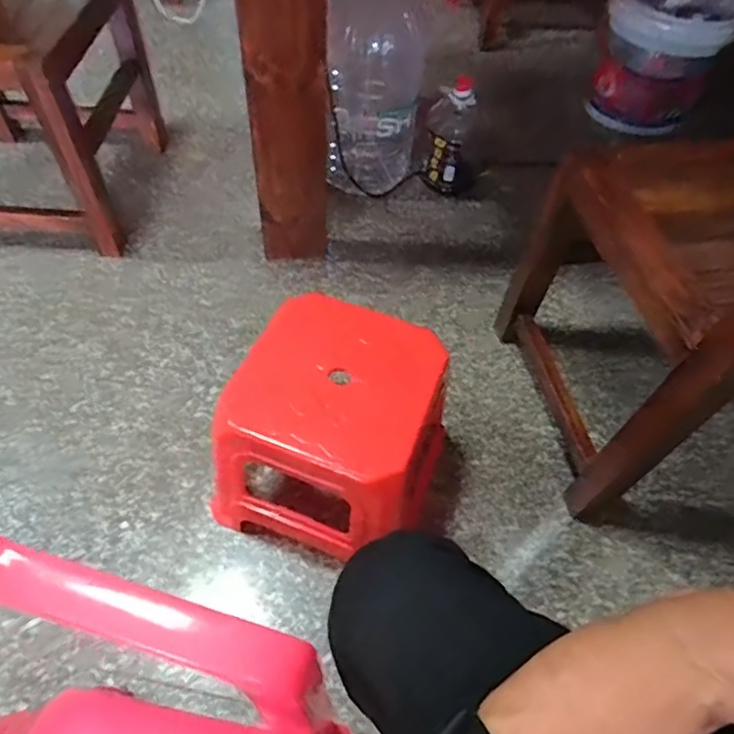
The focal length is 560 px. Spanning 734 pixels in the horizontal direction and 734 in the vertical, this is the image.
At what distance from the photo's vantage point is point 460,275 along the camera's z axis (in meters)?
1.19

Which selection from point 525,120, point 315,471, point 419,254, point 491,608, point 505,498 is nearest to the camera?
point 491,608

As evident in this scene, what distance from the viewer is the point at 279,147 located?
0.98m

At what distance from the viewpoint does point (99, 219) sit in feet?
3.62

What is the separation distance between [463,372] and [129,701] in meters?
0.75

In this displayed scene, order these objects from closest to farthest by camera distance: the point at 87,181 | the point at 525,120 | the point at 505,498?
the point at 505,498 < the point at 87,181 < the point at 525,120

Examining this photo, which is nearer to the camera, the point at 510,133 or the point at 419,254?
the point at 419,254

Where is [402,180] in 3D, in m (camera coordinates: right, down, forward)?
(0.088, -0.463, 1.401)

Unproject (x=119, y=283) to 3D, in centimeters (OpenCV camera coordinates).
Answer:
(-50.2, -16.8, 114.2)

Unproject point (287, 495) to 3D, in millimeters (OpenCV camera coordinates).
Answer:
(-127, 206, 901)

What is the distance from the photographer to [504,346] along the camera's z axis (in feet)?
3.61

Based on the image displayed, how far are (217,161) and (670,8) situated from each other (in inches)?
49.95

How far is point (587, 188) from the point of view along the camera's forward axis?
0.76 metres

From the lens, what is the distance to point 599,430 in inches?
39.88

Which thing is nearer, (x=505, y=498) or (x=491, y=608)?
(x=491, y=608)

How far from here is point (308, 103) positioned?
0.95 meters

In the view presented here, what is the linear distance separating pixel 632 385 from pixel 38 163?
141.5cm

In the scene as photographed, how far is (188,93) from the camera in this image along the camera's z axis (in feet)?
5.42

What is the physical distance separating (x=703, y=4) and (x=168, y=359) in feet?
5.10

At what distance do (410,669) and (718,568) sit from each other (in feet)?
2.40

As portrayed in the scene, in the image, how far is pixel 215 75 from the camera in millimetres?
1781

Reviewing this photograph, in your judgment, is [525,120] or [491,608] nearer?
[491,608]

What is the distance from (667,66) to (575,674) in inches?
68.54
